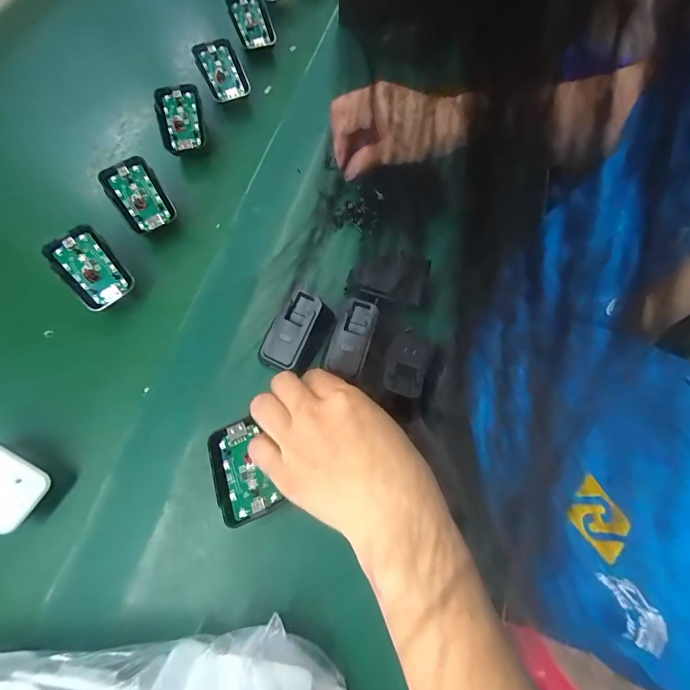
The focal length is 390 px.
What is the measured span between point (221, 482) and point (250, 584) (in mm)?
80

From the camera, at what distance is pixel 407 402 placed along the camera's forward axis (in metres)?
0.29

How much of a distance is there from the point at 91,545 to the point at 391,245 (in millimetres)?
333

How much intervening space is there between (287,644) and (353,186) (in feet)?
1.20

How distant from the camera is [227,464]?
282 millimetres

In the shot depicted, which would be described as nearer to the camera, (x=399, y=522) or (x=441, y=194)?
(x=399, y=522)

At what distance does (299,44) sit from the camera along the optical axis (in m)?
0.46

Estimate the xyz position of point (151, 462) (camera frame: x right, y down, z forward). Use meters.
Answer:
(-0.150, 0.090, 0.319)

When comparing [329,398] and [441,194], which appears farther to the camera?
[441,194]

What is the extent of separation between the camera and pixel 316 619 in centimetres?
28.0

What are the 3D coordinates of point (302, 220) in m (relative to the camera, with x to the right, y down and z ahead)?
(-0.040, -0.124, 0.373)

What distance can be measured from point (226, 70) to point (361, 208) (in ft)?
0.73

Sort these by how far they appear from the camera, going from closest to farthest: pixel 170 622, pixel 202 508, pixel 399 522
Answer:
pixel 399 522, pixel 170 622, pixel 202 508

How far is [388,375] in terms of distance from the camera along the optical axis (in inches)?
11.53

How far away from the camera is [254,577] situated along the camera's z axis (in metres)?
0.29

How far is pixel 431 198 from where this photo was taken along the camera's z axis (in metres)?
0.35

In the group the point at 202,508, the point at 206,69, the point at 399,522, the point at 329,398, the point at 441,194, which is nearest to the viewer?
the point at 399,522

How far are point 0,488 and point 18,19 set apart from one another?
0.55 m

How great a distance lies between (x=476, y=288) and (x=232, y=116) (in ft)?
1.06

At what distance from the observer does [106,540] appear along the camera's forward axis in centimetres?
29.7

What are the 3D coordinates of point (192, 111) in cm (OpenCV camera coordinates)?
(-15.5, -24.1, 38.5)

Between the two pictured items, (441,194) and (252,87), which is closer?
(441,194)

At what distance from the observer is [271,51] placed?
0.44m
